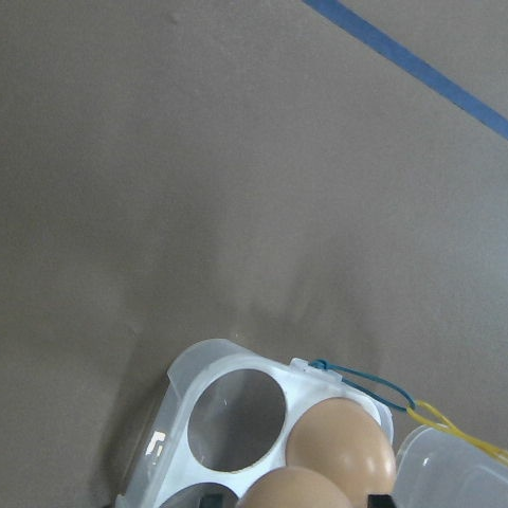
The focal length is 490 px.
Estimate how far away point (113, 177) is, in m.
0.197
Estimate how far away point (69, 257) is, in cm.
19.2
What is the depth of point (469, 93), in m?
0.275
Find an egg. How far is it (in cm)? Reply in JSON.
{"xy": [336, 439], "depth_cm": 19.1}
